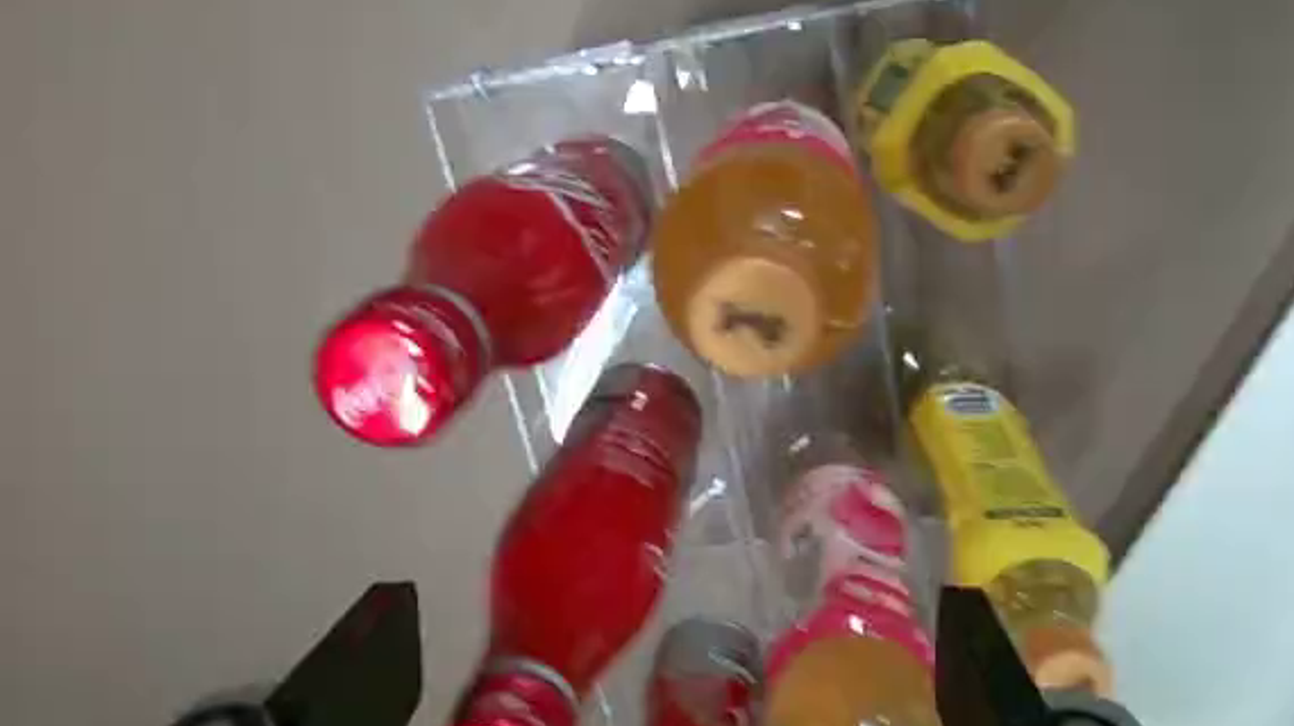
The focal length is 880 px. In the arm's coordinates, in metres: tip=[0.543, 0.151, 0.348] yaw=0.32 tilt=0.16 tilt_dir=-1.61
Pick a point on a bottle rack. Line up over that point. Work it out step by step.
Bottle rack: at (664, 96)
Going straight down, the gripper lands at: (761, 235)
Offset right in the picture ≈ -0.052 m
Offset up in the picture ≈ 0.076 m
Picture right, in the arm's axes = (cos(yaw), sin(yaw)) = (cos(0.32), sin(0.32)) = (0.949, 0.315)
Picture up, in the arm's axes = (-sin(yaw), cos(yaw)) = (-0.315, 0.949)
Move = offset right × picture right + offset up × picture up = -0.052 × (0.949, 0.315) + 0.076 × (-0.315, 0.949) = (-0.073, 0.056) m
New position = tip + move = (0.543, 0.151) + (-0.073, 0.056) = (0.470, 0.207) m
Distance to move = √((-0.073)² + 0.056²) = 0.092 m
Lined up before the move (within 0.02 m)? 0.092 ≥ 0.02, so no
